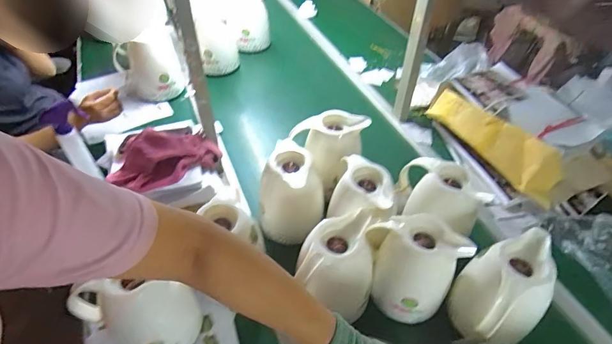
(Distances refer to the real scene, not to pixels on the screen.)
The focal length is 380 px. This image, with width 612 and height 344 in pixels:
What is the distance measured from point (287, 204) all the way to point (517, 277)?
1.381ft

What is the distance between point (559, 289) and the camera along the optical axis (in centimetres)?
77.2

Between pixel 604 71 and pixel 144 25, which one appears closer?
pixel 144 25

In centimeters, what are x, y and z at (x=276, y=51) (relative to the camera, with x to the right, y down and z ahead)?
(-11.9, -49.3, 156.2)

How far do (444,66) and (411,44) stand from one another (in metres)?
0.211

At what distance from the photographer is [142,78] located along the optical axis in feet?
4.036

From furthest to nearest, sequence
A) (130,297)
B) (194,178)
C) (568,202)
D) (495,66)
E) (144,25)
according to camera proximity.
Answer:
(144,25), (495,66), (568,202), (194,178), (130,297)

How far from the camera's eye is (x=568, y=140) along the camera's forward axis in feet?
2.864

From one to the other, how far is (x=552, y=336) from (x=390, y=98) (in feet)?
2.624

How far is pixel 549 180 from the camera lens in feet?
2.844

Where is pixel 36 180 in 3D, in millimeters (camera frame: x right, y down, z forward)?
(-196, 6, 277)

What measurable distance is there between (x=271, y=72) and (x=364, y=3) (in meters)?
0.711

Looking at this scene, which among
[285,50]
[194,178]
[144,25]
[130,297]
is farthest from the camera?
[285,50]

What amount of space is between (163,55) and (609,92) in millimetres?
1850

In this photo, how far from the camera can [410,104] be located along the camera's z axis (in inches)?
49.45

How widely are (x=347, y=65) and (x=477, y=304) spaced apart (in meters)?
0.990

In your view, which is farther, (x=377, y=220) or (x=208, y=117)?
(x=208, y=117)

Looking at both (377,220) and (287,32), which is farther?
(287,32)

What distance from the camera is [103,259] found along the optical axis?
322mm

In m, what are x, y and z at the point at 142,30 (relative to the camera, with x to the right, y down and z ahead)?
(-0.605, -0.524, 1.412)

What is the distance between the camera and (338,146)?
0.850 metres

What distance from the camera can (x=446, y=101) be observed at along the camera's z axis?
3.391 feet

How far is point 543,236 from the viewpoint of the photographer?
2.107 feet
